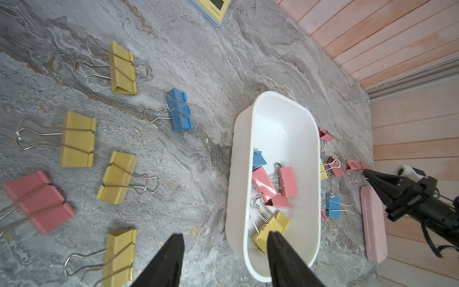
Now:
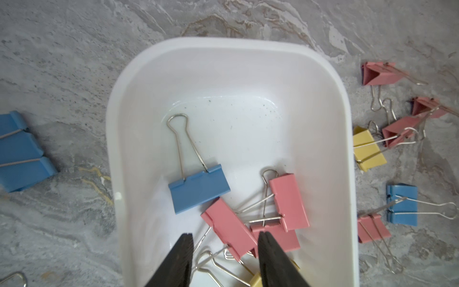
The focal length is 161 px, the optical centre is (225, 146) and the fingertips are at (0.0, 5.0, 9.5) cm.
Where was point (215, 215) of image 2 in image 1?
[257, 176]
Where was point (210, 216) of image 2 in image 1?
[255, 176]
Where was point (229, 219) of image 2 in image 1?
[264, 179]
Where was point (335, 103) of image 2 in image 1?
[314, 138]
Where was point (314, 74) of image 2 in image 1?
[308, 120]
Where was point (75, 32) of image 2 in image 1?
[212, 68]
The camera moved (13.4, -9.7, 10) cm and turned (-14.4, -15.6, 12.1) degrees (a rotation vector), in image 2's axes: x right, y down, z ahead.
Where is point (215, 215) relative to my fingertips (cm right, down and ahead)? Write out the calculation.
In image 1: (257, 176)
Lens distortion: small
With the camera's turn undone = (257, 176) rotated by (14.4, 15.6, -12.1) degrees = (308, 123)
Shift in x = 308 - 215 = 93 px
Pixels from centre = 308 - 225 = 83 px
Depth = (focal length * move right - pixels from centre * move ahead) / shift = (161 * 13.4 - 83 * 10) / 93 = (2157.4 - 830) / 93 = 1327.4 / 93 = 14.3 cm
Right of the camera: about -0.9 cm
Down from the camera: about 5.7 cm
Offset = (right, down, depth) - fingertips = (-0.9, 5.7, 14.3) - (0.0, 5.0, 9.5) = (-0.9, 0.7, 4.8) cm
Between the fingers? no
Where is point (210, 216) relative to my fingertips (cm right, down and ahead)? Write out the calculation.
In image 1: (255, 176)
Lens distortion: small
With the camera's turn undone = (255, 176) rotated by (14.4, 15.6, -12.1) degrees = (305, 124)
Shift in x = 305 - 210 = 95 px
Pixels from centre = 305 - 225 = 80 px
Depth = (focal length * move right - pixels from centre * move ahead) / shift = (161 * 13.4 - 80 * 10) / 95 = (2157.4 - 800) / 95 = 1357.4 / 95 = 14.3 cm
Right of the camera: about -1.3 cm
Down from the camera: about 5.8 cm
Offset = (right, down, depth) - fingertips = (-1.3, 5.8, 14.3) - (0.0, 5.0, 9.5) = (-1.3, 0.8, 4.8) cm
Between the fingers? no
